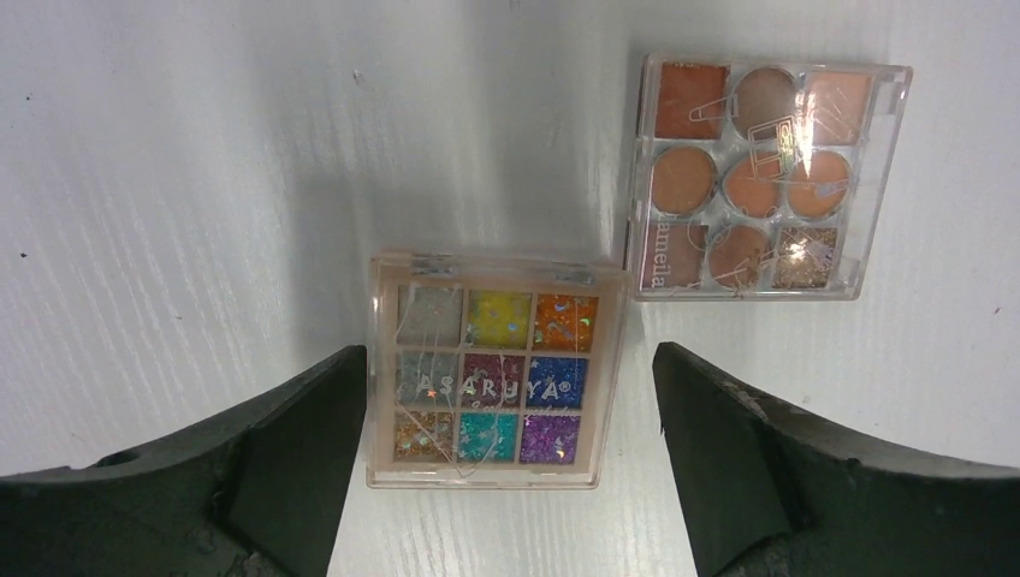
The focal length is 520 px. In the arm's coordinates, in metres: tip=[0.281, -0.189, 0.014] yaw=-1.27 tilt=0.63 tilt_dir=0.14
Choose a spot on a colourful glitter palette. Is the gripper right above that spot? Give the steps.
Colourful glitter palette: at (497, 349)
Spot straight below the gripper: (510, 351)
Gap right in the image ~ -0.003 m
Gap up in the image ~ 0.000 m
Image right, in the arm's axes = (cos(yaw), sin(yaw)) = (cos(-1.27), sin(-1.27)) = (0.296, -0.955)
Image up, in the arm's axes = (-sin(yaw), cos(yaw)) = (0.955, 0.296)
Move = gap right * image right + gap up * image up = -0.003 * (0.296, -0.955) + 0.000 * (0.955, 0.296) = (-0.001, 0.003) m
Target = tip + move = (0.281, -0.189) + (-0.001, 0.003) = (0.280, -0.186) m
Distance to move = sqrt((-0.001)**2 + 0.003**2) = 0.003 m
Lined up (within 0.02 m)? 0.003 < 0.02, so yes
